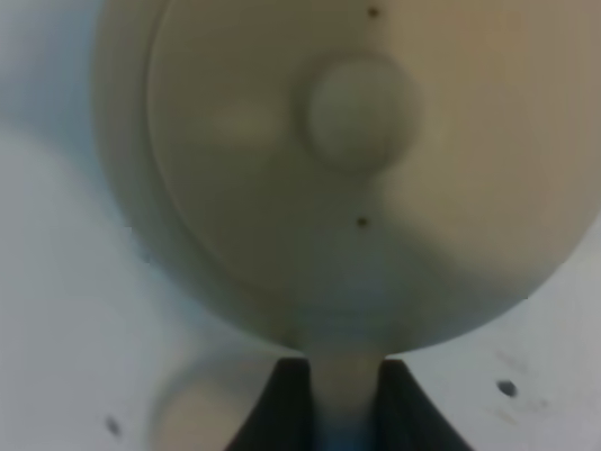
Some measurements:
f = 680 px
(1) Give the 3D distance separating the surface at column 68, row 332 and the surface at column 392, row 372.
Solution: ~19.4 centimeters
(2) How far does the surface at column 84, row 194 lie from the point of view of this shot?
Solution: ~25.3 centimeters
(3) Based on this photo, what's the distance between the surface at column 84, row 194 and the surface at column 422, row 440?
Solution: ~19.2 centimeters
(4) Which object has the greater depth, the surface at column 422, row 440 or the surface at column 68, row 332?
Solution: the surface at column 68, row 332
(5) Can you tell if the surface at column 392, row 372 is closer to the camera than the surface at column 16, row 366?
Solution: yes
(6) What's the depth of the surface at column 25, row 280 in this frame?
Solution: ~27.1 centimeters
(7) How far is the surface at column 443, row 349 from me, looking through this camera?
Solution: ~23.3 centimeters
